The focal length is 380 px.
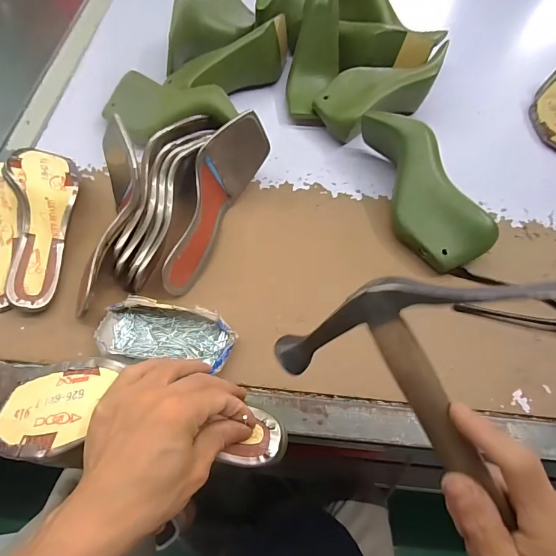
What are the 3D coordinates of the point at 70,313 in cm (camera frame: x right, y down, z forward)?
(-22.7, 4.0, 39.7)

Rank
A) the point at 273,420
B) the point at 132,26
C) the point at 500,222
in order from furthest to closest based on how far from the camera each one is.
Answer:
1. the point at 132,26
2. the point at 500,222
3. the point at 273,420

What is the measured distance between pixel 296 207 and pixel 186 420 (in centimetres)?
35.6

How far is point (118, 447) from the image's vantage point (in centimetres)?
21.5

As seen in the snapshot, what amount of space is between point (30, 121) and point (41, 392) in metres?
0.459

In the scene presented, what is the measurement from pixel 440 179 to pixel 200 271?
0.307 m

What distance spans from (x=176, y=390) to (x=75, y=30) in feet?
2.315

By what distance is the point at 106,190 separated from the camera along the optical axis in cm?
49.5

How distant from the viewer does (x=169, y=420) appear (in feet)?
0.733

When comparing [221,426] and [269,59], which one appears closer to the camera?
[221,426]

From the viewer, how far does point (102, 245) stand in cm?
40.9

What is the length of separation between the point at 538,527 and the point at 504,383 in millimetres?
233

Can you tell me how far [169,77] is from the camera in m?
0.601

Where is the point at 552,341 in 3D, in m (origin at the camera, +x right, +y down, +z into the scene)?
(0.305, 0.074, 0.444)

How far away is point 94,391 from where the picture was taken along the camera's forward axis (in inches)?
10.38

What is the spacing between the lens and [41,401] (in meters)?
0.269

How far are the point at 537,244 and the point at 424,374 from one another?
0.398 m

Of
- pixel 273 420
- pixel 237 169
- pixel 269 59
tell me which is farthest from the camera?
pixel 269 59

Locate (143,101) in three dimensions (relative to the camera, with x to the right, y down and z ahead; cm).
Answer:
(-18.2, -23.1, 52.6)

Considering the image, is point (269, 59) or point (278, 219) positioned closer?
point (278, 219)

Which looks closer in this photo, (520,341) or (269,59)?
(520,341)

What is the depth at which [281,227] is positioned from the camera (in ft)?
1.650

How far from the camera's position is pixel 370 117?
1.734ft
